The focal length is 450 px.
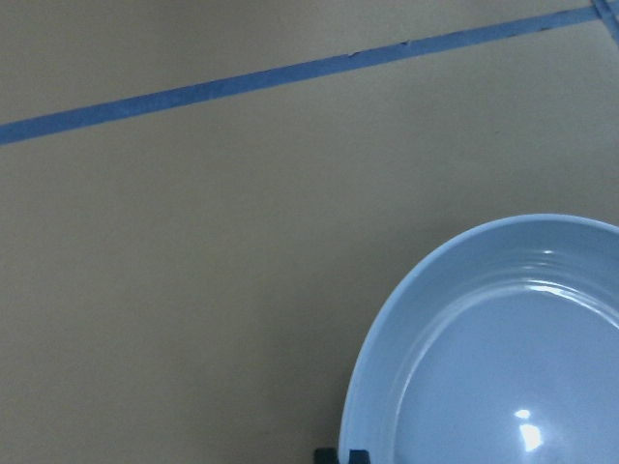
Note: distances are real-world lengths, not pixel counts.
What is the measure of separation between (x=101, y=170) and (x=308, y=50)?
11.7 centimetres

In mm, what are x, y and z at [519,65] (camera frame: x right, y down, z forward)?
(116, -94, 248)

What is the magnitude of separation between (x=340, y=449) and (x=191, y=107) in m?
0.161

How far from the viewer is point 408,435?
18.0cm

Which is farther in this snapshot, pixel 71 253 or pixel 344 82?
pixel 344 82

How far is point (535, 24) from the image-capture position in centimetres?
25.9

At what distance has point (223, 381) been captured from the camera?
181 millimetres

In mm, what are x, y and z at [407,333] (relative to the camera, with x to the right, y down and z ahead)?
(40, 41, 184)

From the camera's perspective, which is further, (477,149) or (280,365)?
(477,149)

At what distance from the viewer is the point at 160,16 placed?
0.224 m

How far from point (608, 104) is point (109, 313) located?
0.277m

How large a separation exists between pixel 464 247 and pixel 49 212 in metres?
0.173

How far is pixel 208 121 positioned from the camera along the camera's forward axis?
21.2 cm

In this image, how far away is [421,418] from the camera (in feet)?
0.600

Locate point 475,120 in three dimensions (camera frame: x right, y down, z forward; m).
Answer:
(0.086, -0.059, 0.234)

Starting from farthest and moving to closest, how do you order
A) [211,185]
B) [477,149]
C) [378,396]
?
[477,149] → [211,185] → [378,396]

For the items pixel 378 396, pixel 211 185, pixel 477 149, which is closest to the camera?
pixel 378 396

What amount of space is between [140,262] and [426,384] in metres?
0.129

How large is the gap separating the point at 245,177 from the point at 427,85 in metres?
0.109

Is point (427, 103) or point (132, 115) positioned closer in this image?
point (132, 115)

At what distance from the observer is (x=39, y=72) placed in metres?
0.207

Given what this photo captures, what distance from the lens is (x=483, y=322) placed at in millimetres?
195

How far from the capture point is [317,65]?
0.229m
